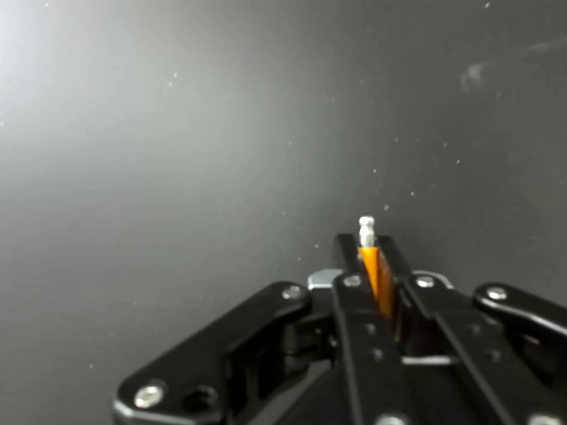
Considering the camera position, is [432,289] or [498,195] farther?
[498,195]

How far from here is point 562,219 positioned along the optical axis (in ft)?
0.60

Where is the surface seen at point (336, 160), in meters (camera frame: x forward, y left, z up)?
(0.186, -0.023, 0.023)

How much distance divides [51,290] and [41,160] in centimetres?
5.5

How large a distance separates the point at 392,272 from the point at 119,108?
0.14 m

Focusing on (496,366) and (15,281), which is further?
(15,281)

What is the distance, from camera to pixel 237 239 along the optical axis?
18.2 centimetres

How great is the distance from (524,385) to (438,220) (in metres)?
0.11

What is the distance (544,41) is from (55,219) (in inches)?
8.97

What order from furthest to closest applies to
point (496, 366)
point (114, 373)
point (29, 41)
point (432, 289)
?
point (29, 41), point (114, 373), point (432, 289), point (496, 366)

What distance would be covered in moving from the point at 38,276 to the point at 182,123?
0.288 feet

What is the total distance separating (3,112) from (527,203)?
229mm

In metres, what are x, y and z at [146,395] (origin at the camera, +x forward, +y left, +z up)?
(0.084, 0.026, -0.035)

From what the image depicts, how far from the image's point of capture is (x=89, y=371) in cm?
17.6

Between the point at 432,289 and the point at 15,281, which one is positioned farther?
the point at 15,281

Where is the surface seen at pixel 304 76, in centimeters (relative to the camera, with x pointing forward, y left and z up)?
(19.2, -0.9, 6.0)

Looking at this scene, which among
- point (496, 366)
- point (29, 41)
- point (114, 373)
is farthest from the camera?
point (29, 41)

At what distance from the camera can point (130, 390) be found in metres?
0.09

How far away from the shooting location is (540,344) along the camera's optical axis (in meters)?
0.11

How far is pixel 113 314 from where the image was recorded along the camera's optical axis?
0.18 meters

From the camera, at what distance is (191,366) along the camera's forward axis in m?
0.09

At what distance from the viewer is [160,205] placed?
0.18 m

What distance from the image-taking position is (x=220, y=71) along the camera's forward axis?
193mm
